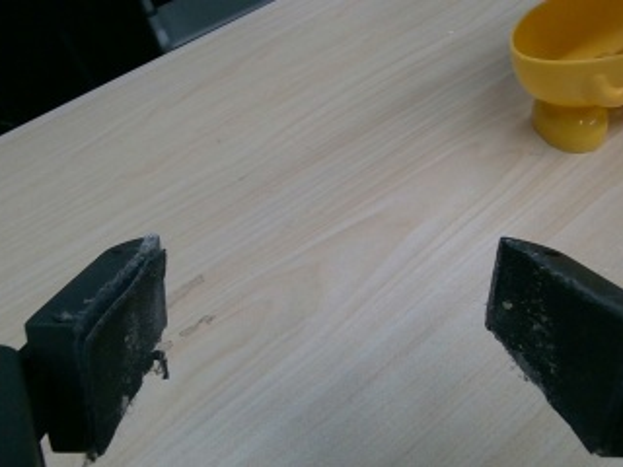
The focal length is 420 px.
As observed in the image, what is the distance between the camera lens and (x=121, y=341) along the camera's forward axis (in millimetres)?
72

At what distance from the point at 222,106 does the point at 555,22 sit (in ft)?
0.773

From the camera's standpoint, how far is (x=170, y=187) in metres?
0.290

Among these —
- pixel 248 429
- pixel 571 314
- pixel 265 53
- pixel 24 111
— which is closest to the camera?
pixel 571 314

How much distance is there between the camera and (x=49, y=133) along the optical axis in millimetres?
381

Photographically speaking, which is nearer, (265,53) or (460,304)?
(460,304)

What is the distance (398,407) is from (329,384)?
0.029 metres

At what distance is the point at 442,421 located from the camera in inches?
6.41

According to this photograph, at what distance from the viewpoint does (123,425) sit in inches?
7.26

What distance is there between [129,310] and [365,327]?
5.33 inches

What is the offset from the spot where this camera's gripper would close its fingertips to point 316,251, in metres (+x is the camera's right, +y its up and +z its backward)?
(-0.001, -0.002, -0.114)

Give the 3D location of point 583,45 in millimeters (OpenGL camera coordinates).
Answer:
(158, 110, -253)

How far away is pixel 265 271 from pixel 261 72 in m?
0.218

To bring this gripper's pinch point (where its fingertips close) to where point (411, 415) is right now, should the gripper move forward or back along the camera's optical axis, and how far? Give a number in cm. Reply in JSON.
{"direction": "forward", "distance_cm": 5.2}

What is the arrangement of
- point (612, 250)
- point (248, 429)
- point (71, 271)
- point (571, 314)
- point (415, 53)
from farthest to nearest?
point (415, 53) > point (71, 271) > point (612, 250) > point (248, 429) > point (571, 314)

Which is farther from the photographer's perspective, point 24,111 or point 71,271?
point 24,111

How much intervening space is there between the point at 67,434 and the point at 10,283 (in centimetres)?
24.7

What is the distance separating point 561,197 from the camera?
0.220 m

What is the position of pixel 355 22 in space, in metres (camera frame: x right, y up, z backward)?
(0.041, 0.200, -0.400)

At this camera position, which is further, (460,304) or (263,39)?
(263,39)

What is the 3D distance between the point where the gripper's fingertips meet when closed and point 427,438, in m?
0.092

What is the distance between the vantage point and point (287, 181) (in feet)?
0.886

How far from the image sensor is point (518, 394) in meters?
0.164

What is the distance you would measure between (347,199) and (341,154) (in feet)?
0.136

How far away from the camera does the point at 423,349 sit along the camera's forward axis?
0.598ft

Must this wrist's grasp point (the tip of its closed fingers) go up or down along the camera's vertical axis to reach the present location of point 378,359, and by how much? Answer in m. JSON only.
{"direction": "down", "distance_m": 0.047}

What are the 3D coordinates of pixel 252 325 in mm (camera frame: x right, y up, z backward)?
(-29, -45, -206)
